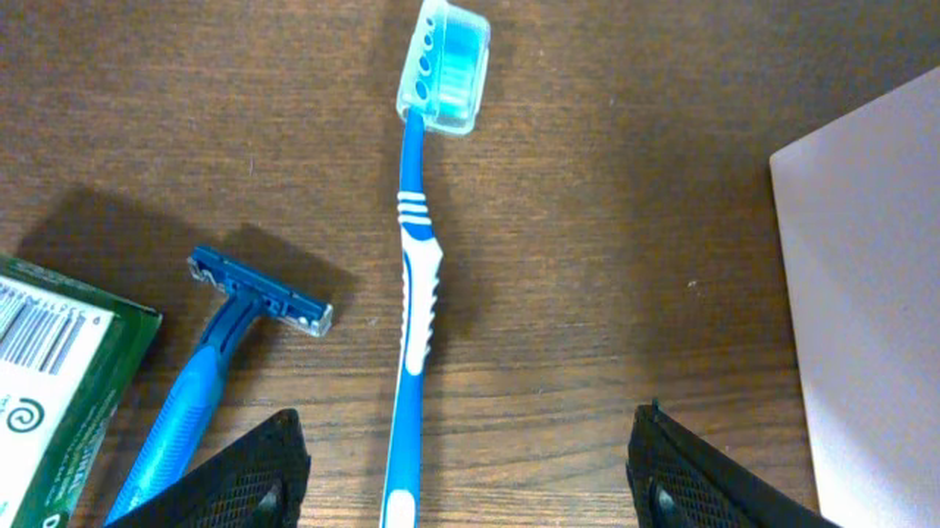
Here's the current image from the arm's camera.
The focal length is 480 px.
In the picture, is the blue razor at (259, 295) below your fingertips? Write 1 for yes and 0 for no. 0.
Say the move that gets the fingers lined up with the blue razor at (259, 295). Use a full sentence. Pointing the fingers straight at the blue razor at (259, 295) calls for a shift of 2.3 in left and 0.3 in up.
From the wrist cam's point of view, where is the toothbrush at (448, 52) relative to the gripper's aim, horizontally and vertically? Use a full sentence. In the plane normal to the approach direction, the tool must move to align with the toothbrush at (448, 52) by 0.2 in left and 2.6 in up.
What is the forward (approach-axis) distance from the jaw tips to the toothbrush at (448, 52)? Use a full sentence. Projected onto the approach axis, the distance from the fingertips to the toothbrush at (448, 52) comes to 3.2 in.
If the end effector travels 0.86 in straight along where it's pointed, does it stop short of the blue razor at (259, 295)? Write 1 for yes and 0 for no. 1
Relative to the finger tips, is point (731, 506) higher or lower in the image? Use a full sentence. Point (731, 506) is lower in the image.
